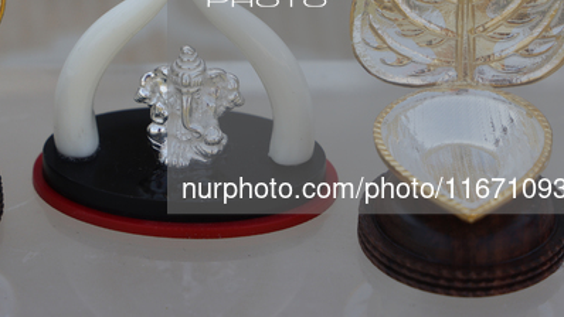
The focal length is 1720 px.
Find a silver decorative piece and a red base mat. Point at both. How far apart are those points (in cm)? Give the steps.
Silver decorative piece: pixel (187, 108), depth ≈ 48.7 cm
Red base mat: pixel (184, 228), depth ≈ 47.8 cm
Offset across the image ≈ 3.3 cm
Depth offset = 48.7 − 47.8 = 0.9 cm
Distance = √(offset across the image² + depth offset²) = √(3.3² + 0.9²) = 3.4 cm
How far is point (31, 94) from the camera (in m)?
0.571
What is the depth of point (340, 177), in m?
0.510
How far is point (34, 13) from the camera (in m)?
0.605
